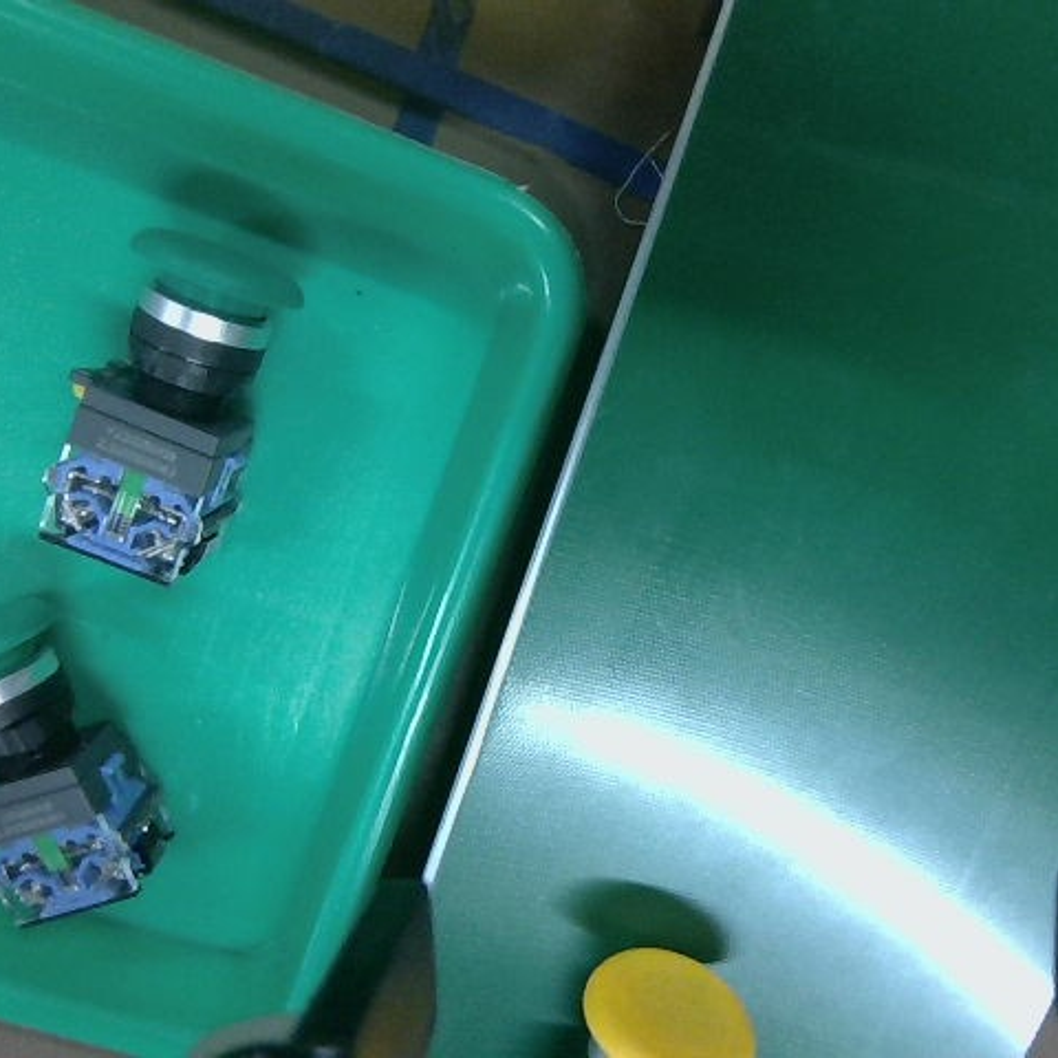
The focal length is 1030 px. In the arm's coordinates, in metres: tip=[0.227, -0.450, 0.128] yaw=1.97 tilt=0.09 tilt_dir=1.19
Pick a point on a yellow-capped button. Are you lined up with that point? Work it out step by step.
Yellow-capped button: pixel (653, 1003)
Spot straight below the gripper: (695, 740)
Gap right in the image ≈ -0.011 m
Gap up in the image ≈ -0.057 m
Image right, in the arm's axes = (cos(yaw), sin(yaw)) = (cos(1.97), sin(1.97)) = (-0.389, 0.921)
Image up, in the arm's axes = (-sin(yaw), cos(yaw)) = (-0.921, -0.389)
Move = gap right × image right + gap up × image up = -0.011 × (-0.389, 0.921) + (-0.057) × (-0.921, -0.389) = (0.057, 0.012) m
New position = tip + move = (0.227, -0.450) + (0.057, 0.012) = (0.284, -0.438) m
Length of the move = √(0.057² + 0.012²) = 0.058 m
Lined up (within 0.02 m)? 0.058 ≥ 0.02, so no
